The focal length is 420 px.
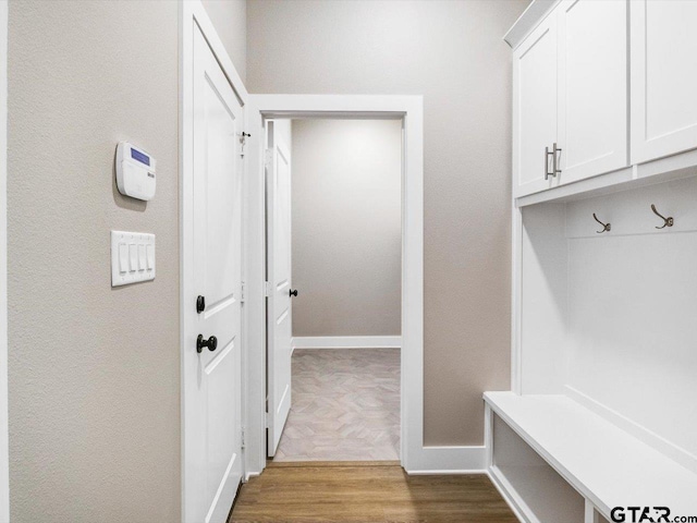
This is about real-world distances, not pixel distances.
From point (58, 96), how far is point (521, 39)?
214cm

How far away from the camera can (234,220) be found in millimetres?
2033

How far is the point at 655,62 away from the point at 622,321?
101 centimetres

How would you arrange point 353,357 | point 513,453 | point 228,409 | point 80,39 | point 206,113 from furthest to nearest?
point 353,357 > point 513,453 > point 228,409 > point 206,113 > point 80,39

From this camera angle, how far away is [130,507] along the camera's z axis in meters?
1.00

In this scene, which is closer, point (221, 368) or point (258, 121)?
point (221, 368)

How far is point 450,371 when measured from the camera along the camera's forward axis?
2.32m

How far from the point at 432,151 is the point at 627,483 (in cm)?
167

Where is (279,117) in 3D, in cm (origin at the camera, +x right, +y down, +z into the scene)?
(-39, -81, 237)

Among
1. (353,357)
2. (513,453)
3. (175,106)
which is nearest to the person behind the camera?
(175,106)

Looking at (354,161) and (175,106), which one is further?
(354,161)

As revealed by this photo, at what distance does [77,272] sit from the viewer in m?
0.78

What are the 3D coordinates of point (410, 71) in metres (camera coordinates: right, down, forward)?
(0.34, -1.04, 2.31)

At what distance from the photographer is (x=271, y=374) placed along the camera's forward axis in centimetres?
247

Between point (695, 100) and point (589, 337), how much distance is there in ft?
3.99

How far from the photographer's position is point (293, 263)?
5180 millimetres

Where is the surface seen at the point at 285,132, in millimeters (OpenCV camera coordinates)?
(-517, -1066, 3488)

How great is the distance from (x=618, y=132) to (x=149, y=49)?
1.44 m

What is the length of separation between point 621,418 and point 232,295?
175 centimetres

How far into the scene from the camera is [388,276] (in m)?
5.22

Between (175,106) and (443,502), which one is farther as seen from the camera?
(443,502)

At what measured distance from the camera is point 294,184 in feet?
16.9

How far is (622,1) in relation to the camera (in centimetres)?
136
